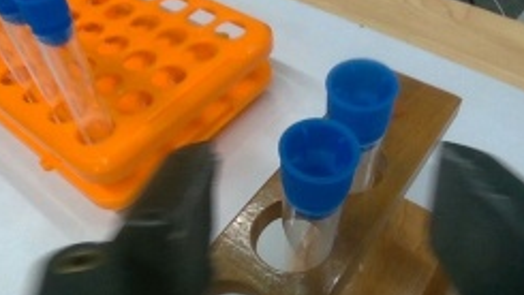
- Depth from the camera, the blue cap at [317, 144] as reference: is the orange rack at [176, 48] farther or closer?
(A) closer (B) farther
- B
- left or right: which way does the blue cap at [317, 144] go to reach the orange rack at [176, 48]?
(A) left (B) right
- A
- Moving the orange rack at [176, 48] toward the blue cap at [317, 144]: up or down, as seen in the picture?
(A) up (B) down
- B
